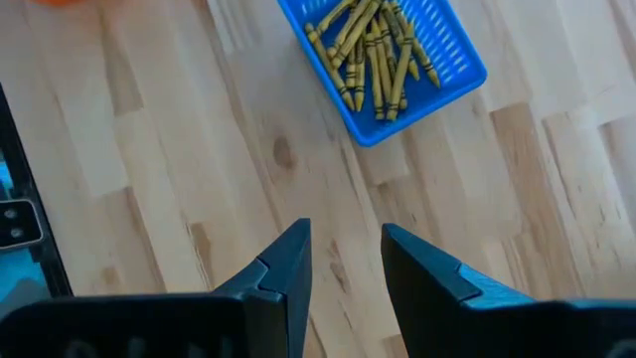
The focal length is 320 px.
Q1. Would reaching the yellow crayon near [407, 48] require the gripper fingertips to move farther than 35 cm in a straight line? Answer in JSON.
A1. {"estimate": false}

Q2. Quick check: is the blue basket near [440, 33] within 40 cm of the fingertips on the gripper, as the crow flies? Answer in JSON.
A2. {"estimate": true}

